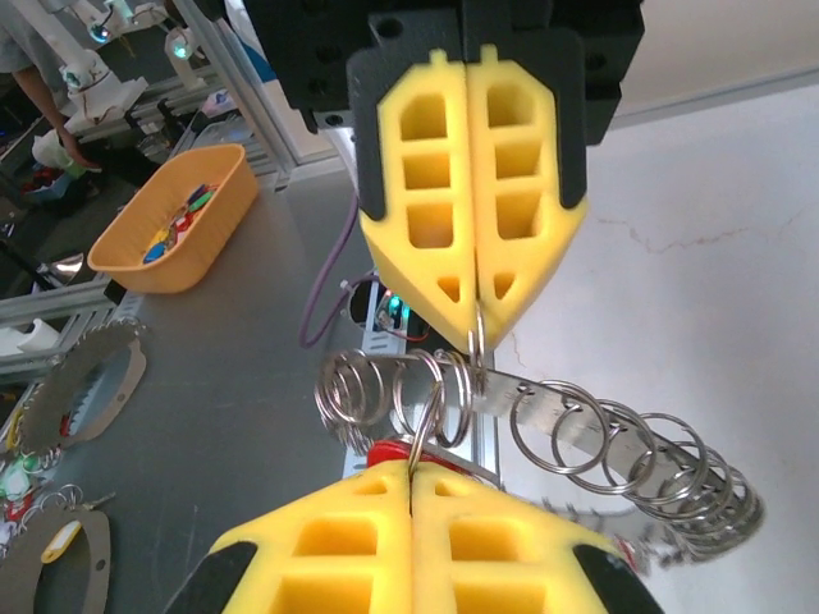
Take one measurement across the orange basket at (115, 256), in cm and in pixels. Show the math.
Physical span ≈ 24.7 cm
Edge pixels: (125, 287), (243, 148)
Apparent span = √((243 - 125)² + (287 - 148)²) = 182 px
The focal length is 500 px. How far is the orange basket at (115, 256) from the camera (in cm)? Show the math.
Distance = focal length × physical span / apparent span = 500 × 24.7 / 182 = 67.9 cm
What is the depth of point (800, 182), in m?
0.458
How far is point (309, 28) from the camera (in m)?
0.124
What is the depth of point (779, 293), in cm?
39.8
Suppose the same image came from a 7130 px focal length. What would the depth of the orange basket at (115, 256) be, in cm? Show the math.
Distance = focal length × physical span / apparent span = 7130 × 24.7 / 182 = 967.6 cm
